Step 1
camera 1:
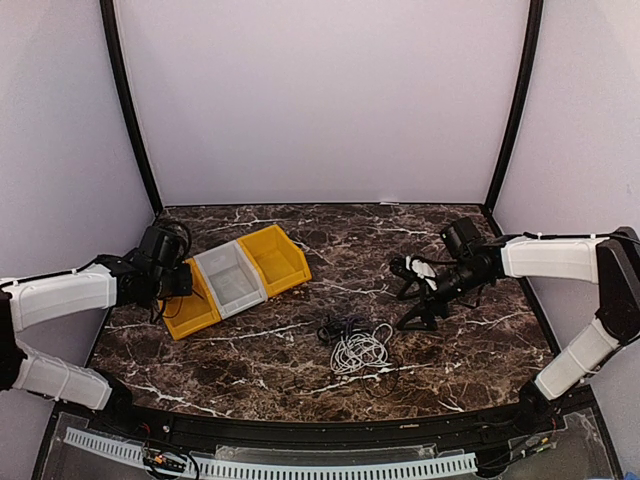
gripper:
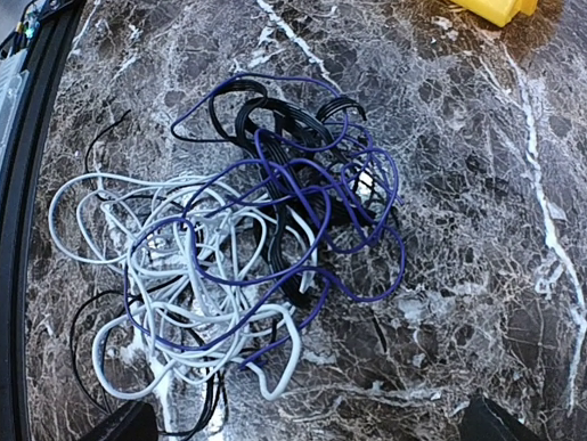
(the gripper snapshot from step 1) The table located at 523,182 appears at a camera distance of 18.6 centimeters.
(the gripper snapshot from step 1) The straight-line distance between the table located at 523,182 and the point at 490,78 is 7.7 centimeters.
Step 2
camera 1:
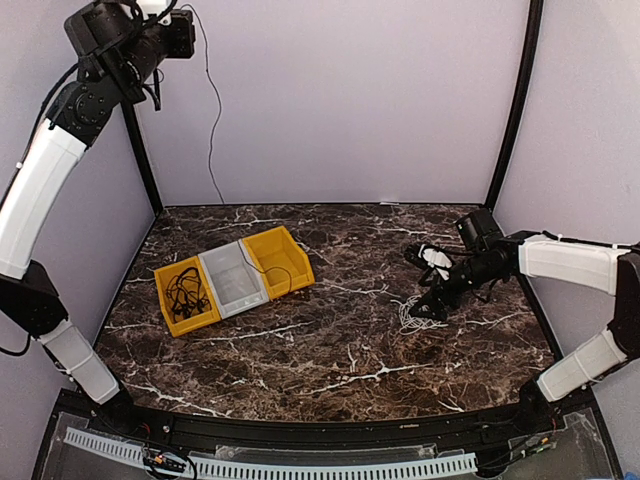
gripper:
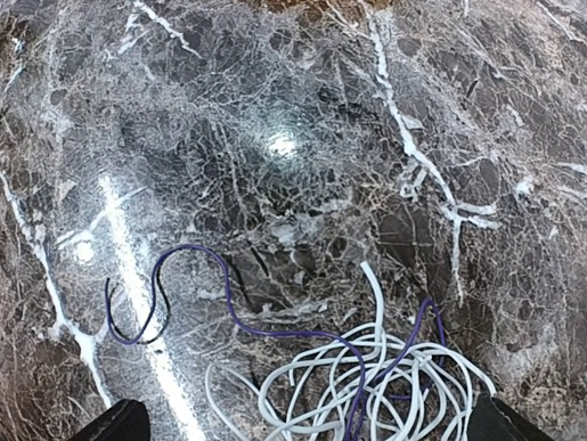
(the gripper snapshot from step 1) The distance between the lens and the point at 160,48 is 29.4 centimeters.
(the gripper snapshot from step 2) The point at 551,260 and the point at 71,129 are 31.6 centimeters apart.
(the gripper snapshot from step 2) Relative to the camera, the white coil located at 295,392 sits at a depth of 17.5 centimeters.
